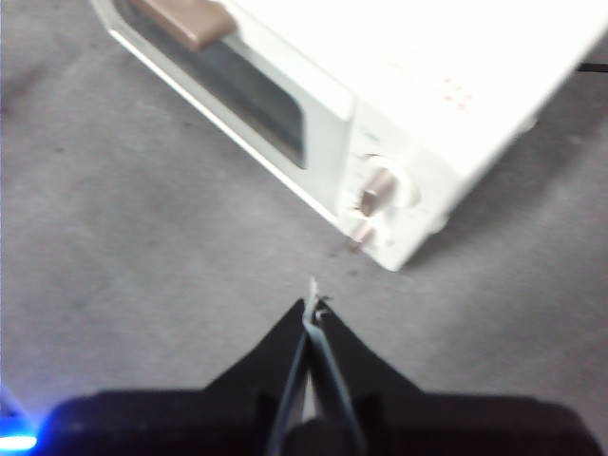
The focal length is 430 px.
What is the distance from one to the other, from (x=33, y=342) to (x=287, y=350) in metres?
0.333

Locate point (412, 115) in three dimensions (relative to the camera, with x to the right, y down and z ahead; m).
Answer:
(0.043, -0.047, 0.182)

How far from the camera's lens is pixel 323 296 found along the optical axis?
0.358 metres

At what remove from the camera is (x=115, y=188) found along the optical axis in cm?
38.8

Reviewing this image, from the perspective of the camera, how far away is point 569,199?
38.6 centimetres

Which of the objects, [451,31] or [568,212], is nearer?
[451,31]

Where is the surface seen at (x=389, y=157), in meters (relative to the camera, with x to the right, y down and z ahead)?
(0.038, -0.034, 0.211)

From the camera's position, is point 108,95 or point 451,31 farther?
point 108,95

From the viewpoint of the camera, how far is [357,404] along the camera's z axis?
72 mm

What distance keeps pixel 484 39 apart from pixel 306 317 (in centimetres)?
15.6

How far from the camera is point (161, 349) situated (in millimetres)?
342

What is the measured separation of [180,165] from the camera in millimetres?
396

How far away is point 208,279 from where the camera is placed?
36.1cm

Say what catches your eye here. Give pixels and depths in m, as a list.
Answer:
- knobs (379, 193): 0.214 m

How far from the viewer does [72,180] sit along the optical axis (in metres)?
0.390

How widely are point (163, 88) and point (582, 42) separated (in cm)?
35.7

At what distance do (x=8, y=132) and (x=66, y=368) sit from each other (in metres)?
0.232

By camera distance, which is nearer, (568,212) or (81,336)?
(81,336)
